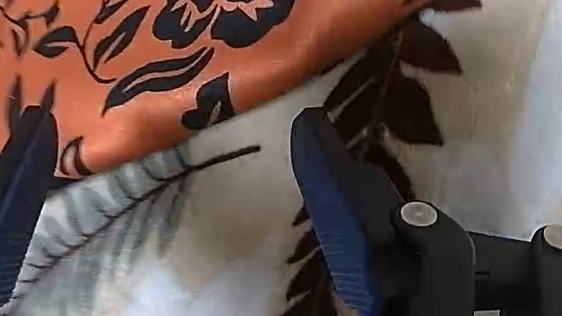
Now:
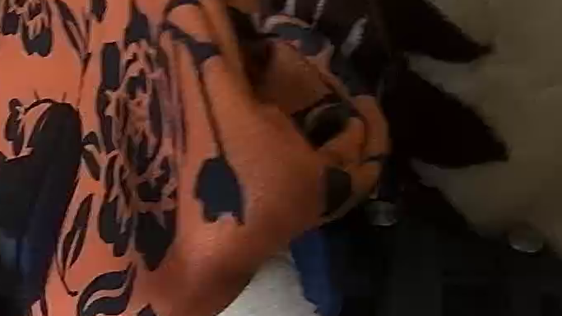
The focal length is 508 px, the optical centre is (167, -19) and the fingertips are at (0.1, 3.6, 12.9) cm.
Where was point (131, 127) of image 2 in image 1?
out of view
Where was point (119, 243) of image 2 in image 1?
[182, 38]
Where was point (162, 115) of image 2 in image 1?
out of view
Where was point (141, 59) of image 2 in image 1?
out of view
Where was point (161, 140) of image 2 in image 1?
out of view
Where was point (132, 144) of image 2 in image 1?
out of view
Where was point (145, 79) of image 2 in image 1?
out of view
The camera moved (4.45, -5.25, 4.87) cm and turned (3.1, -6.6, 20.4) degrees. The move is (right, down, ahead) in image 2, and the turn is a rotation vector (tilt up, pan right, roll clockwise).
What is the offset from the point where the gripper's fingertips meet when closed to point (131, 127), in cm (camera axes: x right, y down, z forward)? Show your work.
Match in image 1: out of view, so can't triangulate
Depth ≈ 12.9 cm
Right of the camera = (x − centre x) × depth ÷ focal length = (131 − 167) × 12.9 ÷ 508 = -0.9 cm
Down from the camera = (y − centre y) × depth ÷ focal length = (127 − (-19)) × 12.9 ÷ 508 = 3.7 cm
Offset = (right, down, depth) − fingertips = (-0.9, 3.7, 12.9) − (0.1, 3.6, 12.9) = (-1.0, 0.1, 0.0) cm
Between the fingers? yes
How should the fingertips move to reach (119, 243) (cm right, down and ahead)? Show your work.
Match in image 1: (182, 38)
Lens distortion: too large to triangulate
Depth ≈ 12.0 cm
Right of the camera ≈ -1.3 cm
Down from the camera ≈ 6.9 cm
Offset = (right, down, depth) − fingertips = (-1.3, 6.9, 12.0) − (0.1, 3.6, 12.9) = (-1.4, 3.3, -0.9) cm
Between the fingers? no
